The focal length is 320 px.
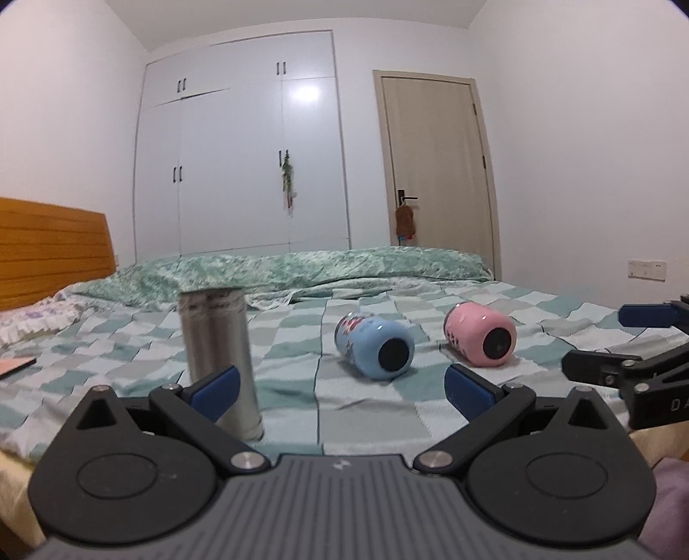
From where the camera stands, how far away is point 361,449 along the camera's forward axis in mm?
231

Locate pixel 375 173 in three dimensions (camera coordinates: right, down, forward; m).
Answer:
(0.236, -0.836, 2.254)

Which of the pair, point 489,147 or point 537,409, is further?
point 489,147

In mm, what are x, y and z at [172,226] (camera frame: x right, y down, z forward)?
(-1305, -466, 2183)

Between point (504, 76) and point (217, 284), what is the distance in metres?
2.463

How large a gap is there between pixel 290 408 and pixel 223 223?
84.13 inches

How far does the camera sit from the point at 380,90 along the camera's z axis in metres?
2.188

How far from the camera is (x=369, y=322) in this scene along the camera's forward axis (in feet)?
1.372

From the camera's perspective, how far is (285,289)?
1095 millimetres

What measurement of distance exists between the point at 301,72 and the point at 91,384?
2558 millimetres

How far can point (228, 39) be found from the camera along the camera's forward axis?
2032mm

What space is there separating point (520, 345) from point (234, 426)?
0.422 meters

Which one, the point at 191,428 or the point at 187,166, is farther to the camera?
the point at 187,166

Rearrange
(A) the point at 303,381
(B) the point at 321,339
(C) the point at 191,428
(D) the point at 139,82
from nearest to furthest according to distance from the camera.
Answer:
(C) the point at 191,428 → (A) the point at 303,381 → (B) the point at 321,339 → (D) the point at 139,82

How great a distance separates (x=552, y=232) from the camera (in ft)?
5.726

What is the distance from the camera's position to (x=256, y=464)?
6.0 centimetres

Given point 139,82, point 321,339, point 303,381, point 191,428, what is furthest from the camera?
point 139,82

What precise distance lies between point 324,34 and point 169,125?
4.899 feet

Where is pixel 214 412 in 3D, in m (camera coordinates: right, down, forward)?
(-0.051, 0.049, 0.113)

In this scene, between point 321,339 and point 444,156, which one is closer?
point 321,339

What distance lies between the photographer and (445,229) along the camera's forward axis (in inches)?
91.79

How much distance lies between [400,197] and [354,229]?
42.4cm

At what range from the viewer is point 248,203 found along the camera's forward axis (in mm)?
2210
